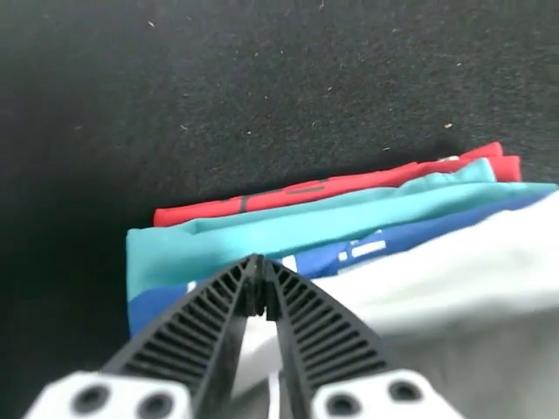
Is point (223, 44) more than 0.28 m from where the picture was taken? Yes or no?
No
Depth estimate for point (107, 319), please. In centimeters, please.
18.9 cm
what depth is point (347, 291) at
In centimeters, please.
12.8 cm
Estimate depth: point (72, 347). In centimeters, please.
18.7 cm
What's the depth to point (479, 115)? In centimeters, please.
20.0 cm
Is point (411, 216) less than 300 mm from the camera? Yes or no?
Yes
